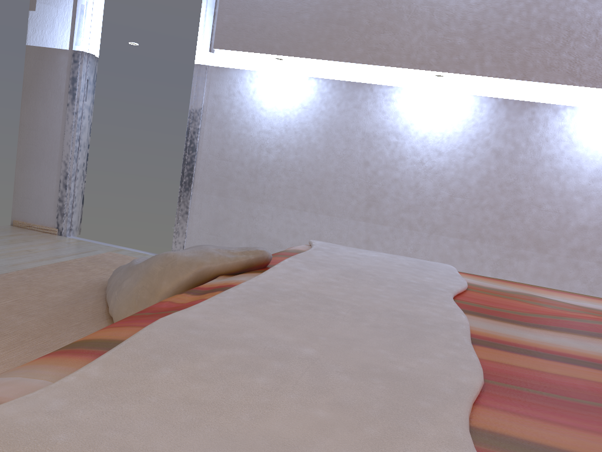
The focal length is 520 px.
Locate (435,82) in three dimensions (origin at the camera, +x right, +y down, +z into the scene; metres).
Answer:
(0.79, -0.84, 3.04)

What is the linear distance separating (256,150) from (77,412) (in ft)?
9.57

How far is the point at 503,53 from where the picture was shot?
2.73m

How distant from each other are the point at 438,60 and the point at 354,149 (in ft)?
2.30

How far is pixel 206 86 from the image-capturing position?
3402 millimetres

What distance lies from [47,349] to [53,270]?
69 centimetres

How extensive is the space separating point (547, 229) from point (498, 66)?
952mm

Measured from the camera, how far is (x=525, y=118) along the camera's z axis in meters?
2.93

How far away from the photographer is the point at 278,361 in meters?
0.70

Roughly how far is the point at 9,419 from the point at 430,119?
9.50ft

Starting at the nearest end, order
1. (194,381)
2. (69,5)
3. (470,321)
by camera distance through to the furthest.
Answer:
(194,381), (470,321), (69,5)

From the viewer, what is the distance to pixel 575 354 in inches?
39.6

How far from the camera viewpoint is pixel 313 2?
2.96 m

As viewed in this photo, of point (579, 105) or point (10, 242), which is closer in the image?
point (579, 105)

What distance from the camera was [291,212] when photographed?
10.9ft

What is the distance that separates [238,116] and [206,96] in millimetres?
264

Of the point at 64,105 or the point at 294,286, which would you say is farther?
the point at 64,105

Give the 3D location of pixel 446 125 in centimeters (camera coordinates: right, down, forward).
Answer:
(85, -59, 304)

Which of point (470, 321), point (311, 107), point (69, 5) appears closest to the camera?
point (470, 321)

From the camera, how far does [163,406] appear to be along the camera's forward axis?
55cm

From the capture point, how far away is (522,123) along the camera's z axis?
2.94 m

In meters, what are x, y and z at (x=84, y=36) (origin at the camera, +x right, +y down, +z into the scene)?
(-1.49, -1.31, 3.59)

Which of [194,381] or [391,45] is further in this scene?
[391,45]
